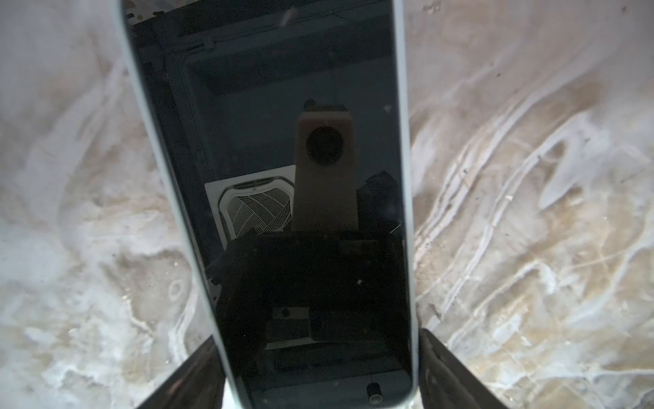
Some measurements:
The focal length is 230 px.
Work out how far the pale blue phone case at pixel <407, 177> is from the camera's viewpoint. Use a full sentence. Looking through the camera, the pale blue phone case at pixel <407, 177> is about 8.0 centimetres away.
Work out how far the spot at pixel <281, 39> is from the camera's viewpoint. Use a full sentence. Looking through the camera, the spot at pixel <281, 39> is about 7.1 centimetres away.
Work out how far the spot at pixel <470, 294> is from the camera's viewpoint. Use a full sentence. Looking through the camera, the spot at pixel <470, 294> is about 9.1 centimetres away.
